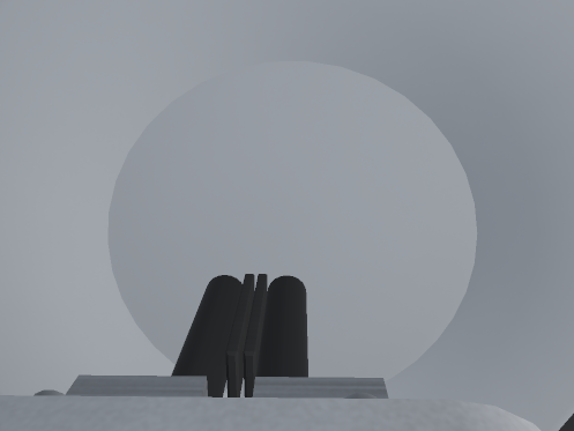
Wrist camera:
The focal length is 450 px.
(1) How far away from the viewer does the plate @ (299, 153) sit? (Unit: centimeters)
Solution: 13.6 centimeters
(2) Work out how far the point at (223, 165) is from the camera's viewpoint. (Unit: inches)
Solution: 5.4 inches
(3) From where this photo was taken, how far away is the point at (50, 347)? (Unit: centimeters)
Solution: 15.0 centimeters
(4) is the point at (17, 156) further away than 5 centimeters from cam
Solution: yes
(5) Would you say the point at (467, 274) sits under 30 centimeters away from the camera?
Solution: yes
